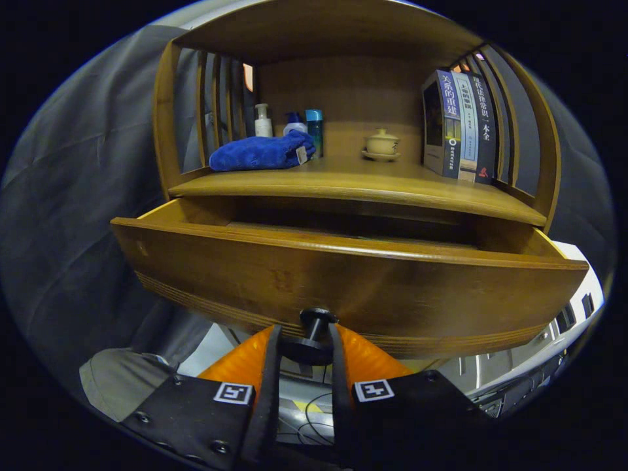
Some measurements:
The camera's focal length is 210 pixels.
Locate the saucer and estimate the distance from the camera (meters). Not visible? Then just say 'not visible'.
(x=381, y=157), 0.417 metres
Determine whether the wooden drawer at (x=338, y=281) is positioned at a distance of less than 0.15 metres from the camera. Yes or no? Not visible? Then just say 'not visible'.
Yes.
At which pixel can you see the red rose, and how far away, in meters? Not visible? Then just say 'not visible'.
not visible
